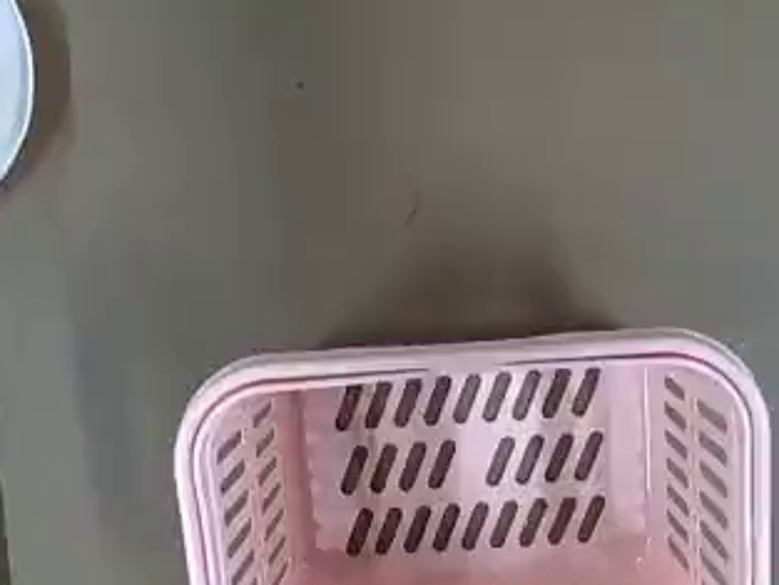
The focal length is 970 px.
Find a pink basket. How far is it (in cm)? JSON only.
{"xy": [456, 548], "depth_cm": 61.3}
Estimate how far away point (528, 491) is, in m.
0.604
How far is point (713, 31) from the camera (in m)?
0.548
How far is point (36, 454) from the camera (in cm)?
61.0
